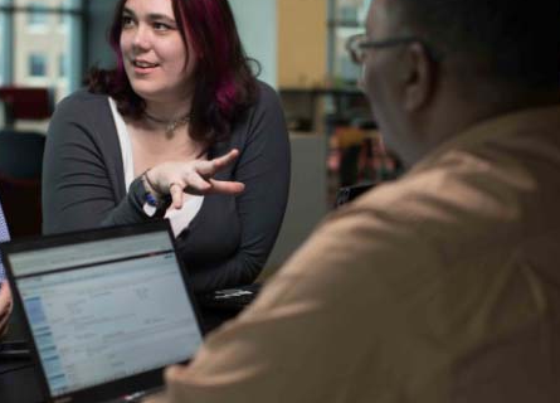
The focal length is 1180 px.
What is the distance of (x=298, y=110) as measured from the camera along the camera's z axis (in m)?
13.5

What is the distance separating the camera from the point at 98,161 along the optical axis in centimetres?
277

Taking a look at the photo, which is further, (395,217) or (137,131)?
(137,131)

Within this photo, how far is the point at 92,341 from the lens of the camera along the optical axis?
5.18 ft

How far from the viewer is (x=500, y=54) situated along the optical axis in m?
1.11

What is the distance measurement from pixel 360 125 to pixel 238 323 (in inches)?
457

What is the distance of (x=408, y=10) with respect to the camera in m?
1.13

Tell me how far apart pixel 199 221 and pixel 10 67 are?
10.3m

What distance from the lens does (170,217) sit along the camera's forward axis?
2.71m

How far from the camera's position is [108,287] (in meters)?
1.62

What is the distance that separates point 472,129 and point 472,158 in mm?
38

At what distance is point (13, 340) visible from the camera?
2139 mm

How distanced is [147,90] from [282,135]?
0.36 meters

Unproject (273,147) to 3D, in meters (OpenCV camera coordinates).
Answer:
(-0.02, -0.13, 2.88)

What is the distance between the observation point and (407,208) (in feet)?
3.42

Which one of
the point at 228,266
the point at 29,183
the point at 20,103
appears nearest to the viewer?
the point at 228,266

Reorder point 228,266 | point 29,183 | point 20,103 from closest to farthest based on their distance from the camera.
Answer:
point 228,266 → point 29,183 → point 20,103

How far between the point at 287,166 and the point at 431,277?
1.92 m

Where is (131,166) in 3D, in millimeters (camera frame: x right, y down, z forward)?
(-353, -82, 2794)

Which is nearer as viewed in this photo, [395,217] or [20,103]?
[395,217]

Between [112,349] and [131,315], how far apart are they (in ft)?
0.22

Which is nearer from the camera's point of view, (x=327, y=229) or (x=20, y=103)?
(x=327, y=229)

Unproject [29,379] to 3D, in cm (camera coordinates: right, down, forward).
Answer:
(-39, 28, 185)
